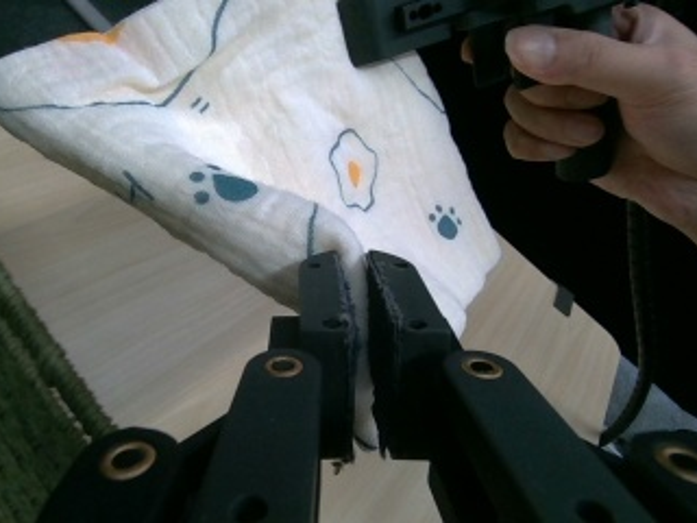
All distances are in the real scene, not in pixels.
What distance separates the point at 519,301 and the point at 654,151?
0.336 metres

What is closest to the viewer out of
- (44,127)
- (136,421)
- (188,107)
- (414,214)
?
(44,127)

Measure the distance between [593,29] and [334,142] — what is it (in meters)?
0.120

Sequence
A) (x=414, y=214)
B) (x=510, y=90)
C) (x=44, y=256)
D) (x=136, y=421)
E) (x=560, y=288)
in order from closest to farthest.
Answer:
(x=414, y=214) < (x=510, y=90) < (x=136, y=421) < (x=44, y=256) < (x=560, y=288)

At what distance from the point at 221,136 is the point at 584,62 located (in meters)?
0.137

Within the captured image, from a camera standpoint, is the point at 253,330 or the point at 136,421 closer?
the point at 136,421

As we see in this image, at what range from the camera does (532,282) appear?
0.566 meters

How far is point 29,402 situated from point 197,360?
103 millimetres

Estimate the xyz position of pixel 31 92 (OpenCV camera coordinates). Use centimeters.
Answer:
(-7.9, -4.2, 11.1)

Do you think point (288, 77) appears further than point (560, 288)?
No

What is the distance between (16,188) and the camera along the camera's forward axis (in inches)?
12.63

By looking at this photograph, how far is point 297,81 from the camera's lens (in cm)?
16.3

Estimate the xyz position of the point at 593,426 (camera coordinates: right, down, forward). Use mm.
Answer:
(230, 155, 463)

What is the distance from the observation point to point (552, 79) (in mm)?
191

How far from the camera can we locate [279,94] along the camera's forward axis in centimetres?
16.0

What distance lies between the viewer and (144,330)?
0.994 ft

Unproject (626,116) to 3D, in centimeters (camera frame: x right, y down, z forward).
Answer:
(11.4, -6.0, 20.3)

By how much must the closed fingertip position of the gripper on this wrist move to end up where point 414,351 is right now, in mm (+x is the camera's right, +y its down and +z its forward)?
(10, 7, -39)

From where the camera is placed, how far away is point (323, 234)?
10.0 cm

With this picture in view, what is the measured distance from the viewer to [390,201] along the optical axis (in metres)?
0.181

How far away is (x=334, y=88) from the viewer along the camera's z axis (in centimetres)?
17.1

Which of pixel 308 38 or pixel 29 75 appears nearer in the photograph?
pixel 29 75

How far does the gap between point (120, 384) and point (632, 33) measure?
316 mm

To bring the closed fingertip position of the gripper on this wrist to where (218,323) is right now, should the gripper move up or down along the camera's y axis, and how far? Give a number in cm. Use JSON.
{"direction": "down", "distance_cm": 3.7}

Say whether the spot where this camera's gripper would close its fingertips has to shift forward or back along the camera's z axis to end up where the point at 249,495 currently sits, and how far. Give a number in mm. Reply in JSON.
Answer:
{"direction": "back", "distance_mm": 68}

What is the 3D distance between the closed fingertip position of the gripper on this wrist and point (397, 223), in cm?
7.3
